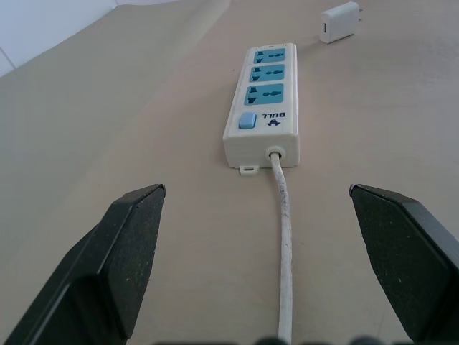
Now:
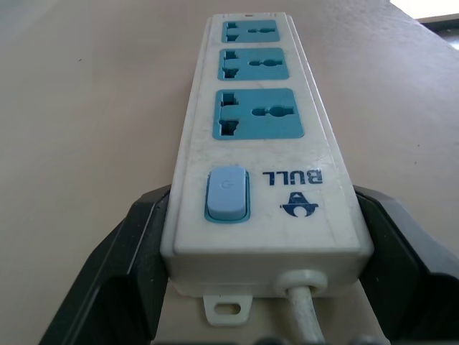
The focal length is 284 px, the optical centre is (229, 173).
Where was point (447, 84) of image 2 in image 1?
out of view
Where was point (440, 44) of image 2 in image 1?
out of view
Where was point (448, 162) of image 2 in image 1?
[440, 135]
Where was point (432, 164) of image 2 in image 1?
[427, 135]
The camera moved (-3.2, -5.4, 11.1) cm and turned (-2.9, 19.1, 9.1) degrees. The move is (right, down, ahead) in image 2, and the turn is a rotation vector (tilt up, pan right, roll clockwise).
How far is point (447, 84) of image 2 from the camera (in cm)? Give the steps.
In image 1: out of view, so can't triangulate
Estimated depth ≈ 17.9 cm
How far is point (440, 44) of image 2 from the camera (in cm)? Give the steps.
In image 1: out of view, so can't triangulate
Estimated depth ≈ 21.3 cm
